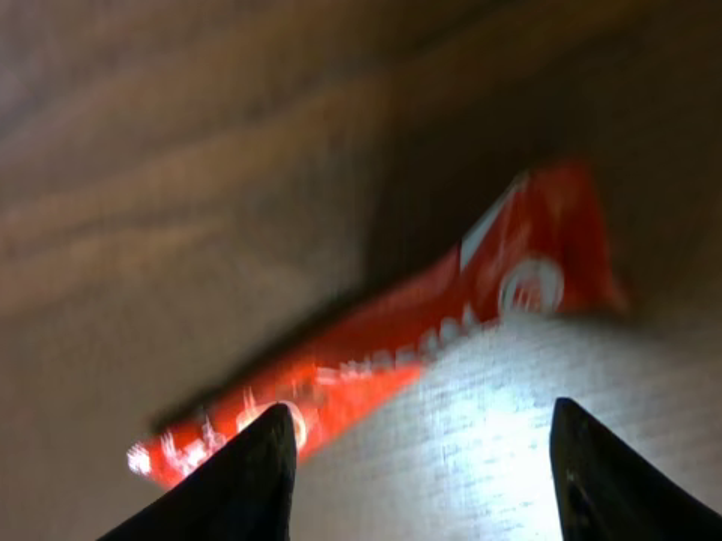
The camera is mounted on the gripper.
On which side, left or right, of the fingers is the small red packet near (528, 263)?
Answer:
The answer is right.
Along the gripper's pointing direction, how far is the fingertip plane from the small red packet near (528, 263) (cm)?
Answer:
1.7 centimetres in the pointing direction.
